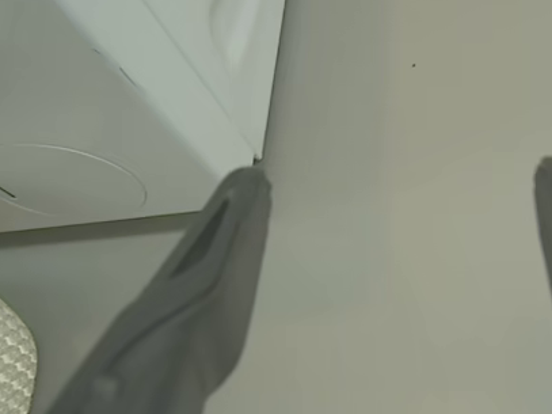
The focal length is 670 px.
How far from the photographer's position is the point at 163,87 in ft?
1.288

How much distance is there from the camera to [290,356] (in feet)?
1.508

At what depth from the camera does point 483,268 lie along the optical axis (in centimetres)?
42.8

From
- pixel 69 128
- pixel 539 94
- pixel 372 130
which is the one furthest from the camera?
pixel 372 130

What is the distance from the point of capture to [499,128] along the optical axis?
466 millimetres

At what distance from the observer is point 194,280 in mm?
89

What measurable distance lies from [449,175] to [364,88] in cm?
11.0

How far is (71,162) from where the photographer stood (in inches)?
17.81

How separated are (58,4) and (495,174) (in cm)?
29.2

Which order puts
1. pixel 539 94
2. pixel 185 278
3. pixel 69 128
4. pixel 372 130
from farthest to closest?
pixel 372 130
pixel 539 94
pixel 69 128
pixel 185 278

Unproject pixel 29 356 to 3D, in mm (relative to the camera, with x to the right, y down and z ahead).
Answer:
(-160, 96, 505)

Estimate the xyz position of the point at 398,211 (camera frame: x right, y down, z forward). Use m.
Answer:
(0.086, 0.004, 0.472)

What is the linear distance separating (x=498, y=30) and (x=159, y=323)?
0.487m

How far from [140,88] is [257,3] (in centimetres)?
18.4

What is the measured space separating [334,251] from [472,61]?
0.596ft

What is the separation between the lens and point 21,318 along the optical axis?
0.558 meters

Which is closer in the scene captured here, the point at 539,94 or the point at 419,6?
the point at 539,94

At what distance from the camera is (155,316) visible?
8.3 cm

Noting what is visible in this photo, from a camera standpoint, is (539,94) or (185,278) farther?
(539,94)

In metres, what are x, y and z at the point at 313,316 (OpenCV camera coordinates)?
(0.027, 0.071, 0.465)

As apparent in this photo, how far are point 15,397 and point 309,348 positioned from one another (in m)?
0.189

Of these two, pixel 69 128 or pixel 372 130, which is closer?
pixel 69 128

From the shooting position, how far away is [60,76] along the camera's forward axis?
1.212 feet
